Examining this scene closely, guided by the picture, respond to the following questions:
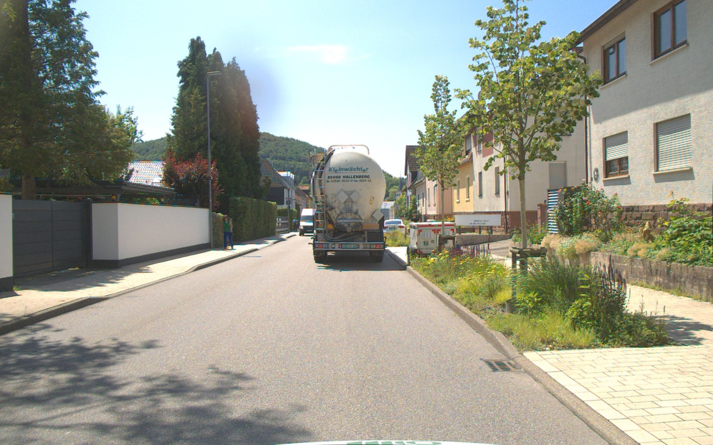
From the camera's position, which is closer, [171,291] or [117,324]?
[117,324]

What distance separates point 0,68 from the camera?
52.5 ft

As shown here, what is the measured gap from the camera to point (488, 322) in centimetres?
831

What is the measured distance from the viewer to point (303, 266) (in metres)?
19.7

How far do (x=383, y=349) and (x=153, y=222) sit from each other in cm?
1550

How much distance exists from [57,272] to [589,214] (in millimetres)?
14468

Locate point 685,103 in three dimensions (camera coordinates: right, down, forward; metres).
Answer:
(8.16, -2.78, 15.14)

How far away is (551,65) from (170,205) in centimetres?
2045

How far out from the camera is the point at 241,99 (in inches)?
1840

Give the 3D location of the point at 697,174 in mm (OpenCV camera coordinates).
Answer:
(8246, -1046, 14760)

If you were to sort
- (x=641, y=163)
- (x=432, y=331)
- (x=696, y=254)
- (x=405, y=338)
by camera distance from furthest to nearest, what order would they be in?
(x=641, y=163), (x=696, y=254), (x=432, y=331), (x=405, y=338)

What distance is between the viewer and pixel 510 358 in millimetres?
6722

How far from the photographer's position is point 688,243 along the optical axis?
413 inches

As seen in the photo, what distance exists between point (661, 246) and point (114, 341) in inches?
396

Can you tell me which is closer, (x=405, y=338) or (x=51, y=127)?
(x=405, y=338)

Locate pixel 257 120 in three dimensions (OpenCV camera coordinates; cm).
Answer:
(-875, -783, 5012)

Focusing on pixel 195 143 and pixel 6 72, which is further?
pixel 195 143

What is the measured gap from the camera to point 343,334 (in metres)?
8.05

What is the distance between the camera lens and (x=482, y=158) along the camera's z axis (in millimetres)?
37437

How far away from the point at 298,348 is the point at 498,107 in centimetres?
461

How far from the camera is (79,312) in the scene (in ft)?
33.7

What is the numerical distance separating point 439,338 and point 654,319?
2.62 m

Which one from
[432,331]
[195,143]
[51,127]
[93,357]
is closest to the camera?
[93,357]
